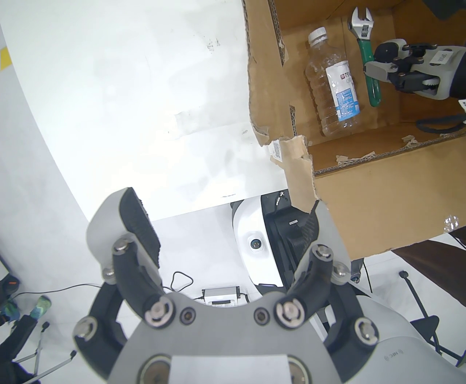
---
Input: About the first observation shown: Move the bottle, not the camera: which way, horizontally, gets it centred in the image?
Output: left
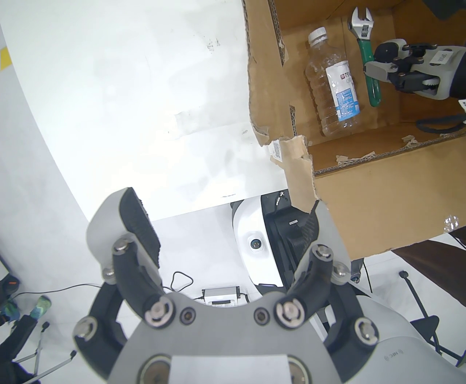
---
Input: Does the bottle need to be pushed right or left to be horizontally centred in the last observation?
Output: left
